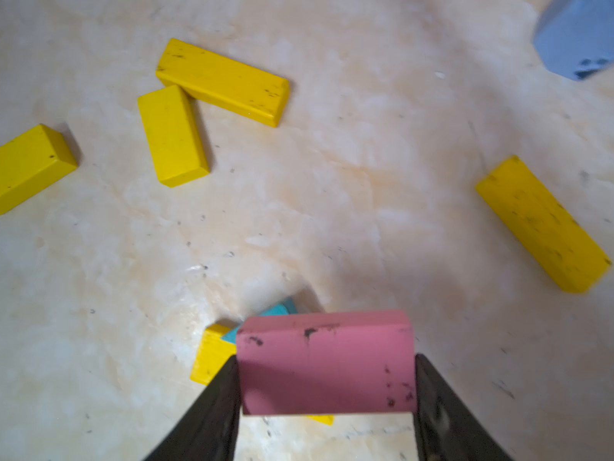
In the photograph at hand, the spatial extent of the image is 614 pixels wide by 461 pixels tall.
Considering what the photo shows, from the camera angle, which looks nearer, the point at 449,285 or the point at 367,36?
the point at 449,285

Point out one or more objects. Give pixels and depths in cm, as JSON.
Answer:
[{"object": "pink block", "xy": [324, 347], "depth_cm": 8.7}, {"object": "yellow bar", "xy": [211, 355], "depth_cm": 15.9}]

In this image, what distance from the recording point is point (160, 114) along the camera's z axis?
0.183m

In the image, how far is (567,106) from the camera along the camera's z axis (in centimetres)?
19.6

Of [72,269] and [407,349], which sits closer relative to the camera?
[407,349]

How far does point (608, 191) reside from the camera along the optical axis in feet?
0.614

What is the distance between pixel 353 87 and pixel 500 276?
170 mm

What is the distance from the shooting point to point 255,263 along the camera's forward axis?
182mm

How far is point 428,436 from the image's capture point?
0.080 meters

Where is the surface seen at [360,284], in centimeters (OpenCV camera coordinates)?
(3.8, 3.5, 18.0)

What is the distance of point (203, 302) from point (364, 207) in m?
0.129

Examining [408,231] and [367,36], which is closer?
[408,231]

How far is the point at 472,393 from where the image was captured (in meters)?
0.169

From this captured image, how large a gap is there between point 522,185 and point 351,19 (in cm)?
17.7

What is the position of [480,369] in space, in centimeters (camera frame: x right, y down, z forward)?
(11.7, 8.7, 17.1)

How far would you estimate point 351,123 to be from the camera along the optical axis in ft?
0.644

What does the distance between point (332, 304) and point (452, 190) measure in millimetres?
117

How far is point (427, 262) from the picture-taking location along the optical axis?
0.181 meters
